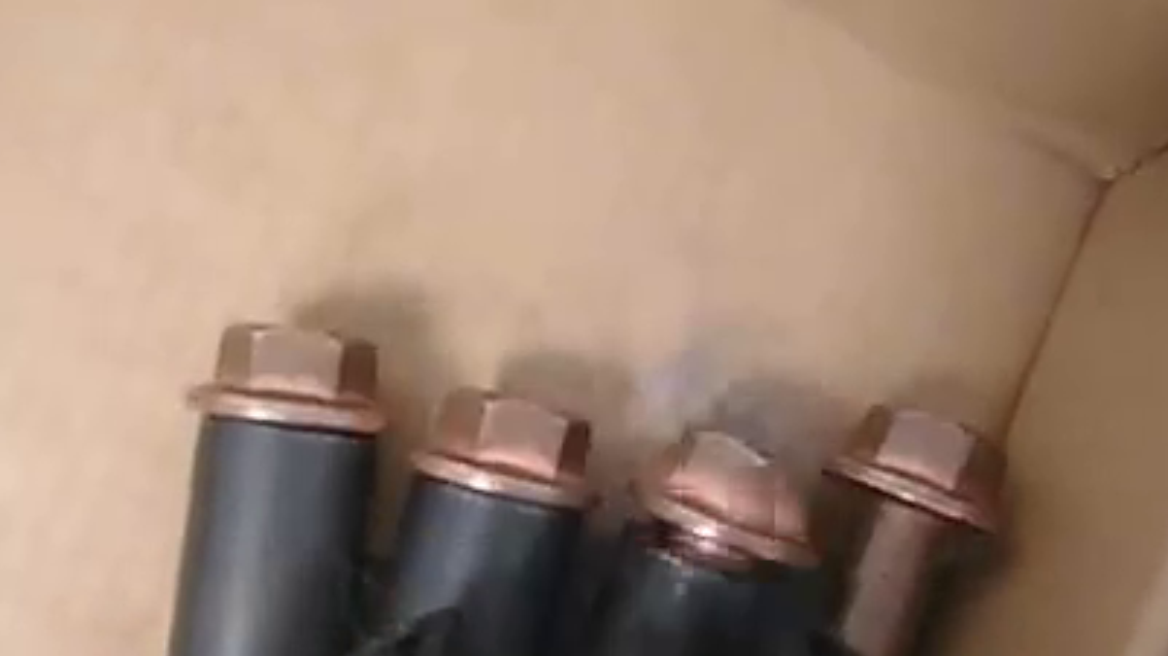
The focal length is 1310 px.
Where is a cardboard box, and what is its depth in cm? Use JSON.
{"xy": [610, 77], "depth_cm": 15.5}
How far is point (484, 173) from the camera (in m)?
0.15
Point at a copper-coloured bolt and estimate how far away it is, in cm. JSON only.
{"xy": [301, 377], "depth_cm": 13.7}
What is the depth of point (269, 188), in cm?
15.2
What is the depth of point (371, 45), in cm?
15.3
